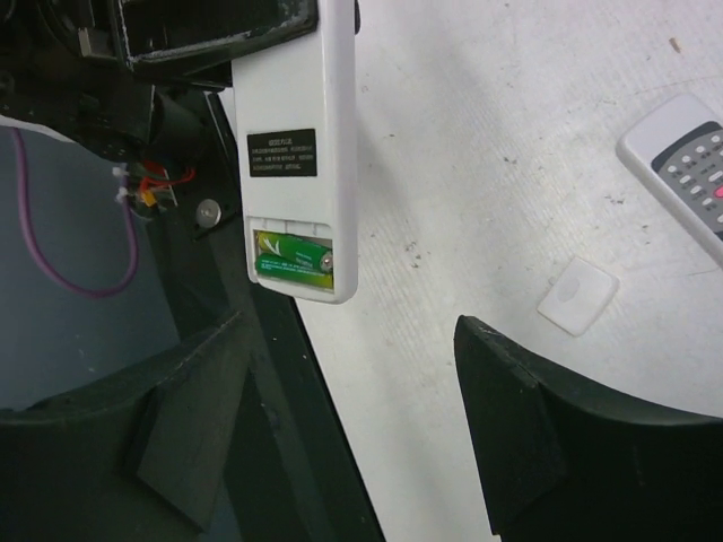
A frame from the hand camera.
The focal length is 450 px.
The remote control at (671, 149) won't move. To reach it, does the small white battery cover at (583, 290) go up or down in the image? -> up
State whether the remote control appears to the left or right of the gripper in the photo. -> right
Would the small white battery cover at (583, 290) need to move right to be level horizontally with the gripper, the gripper staying put? Write 1 for yes and 0 for no. -> 0
